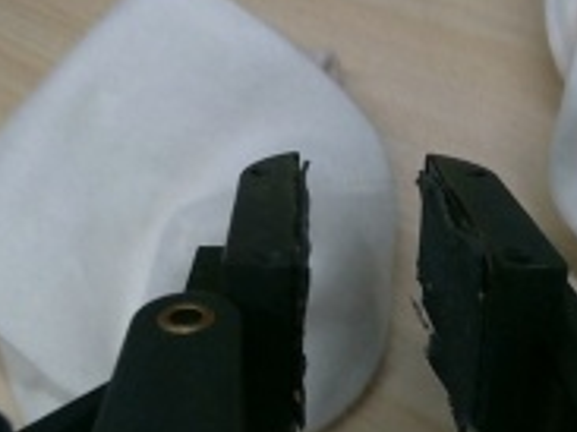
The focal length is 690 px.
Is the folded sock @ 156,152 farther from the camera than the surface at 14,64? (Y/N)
N
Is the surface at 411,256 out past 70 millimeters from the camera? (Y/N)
Y
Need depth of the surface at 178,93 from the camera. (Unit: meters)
It's 0.149 meters away.
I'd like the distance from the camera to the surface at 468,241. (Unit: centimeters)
About 7.4 centimeters from the camera.
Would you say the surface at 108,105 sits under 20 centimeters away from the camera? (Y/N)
Y
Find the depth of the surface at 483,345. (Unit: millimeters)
It's about 71 millimeters away.
